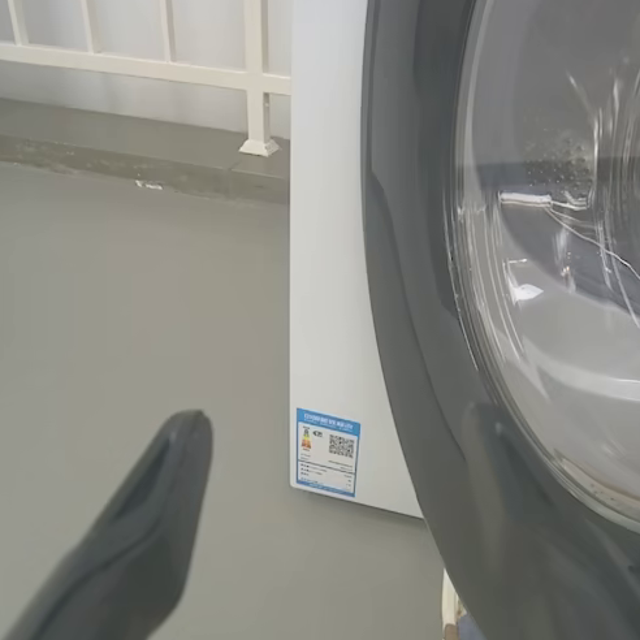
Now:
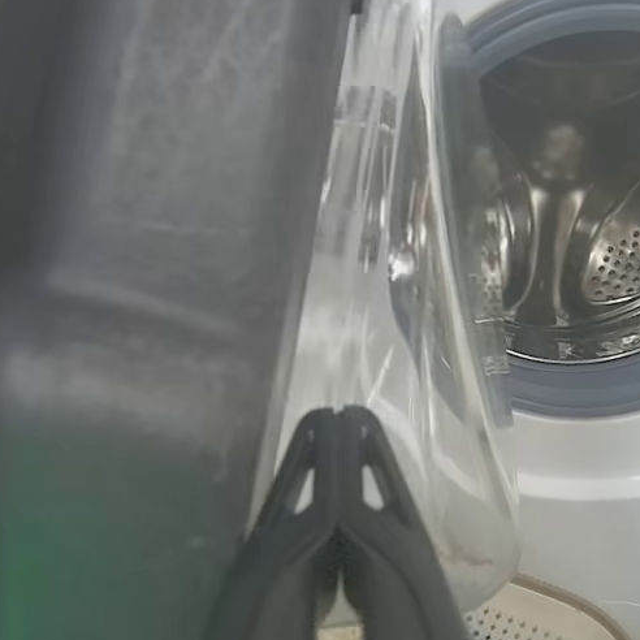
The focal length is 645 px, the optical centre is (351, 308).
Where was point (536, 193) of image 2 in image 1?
out of view
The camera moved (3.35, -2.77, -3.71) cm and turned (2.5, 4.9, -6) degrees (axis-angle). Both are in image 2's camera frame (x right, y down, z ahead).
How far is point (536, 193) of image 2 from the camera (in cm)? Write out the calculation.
Match in image 1: out of view, so can't triangulate
Depth by eye ≈ 49.9 cm
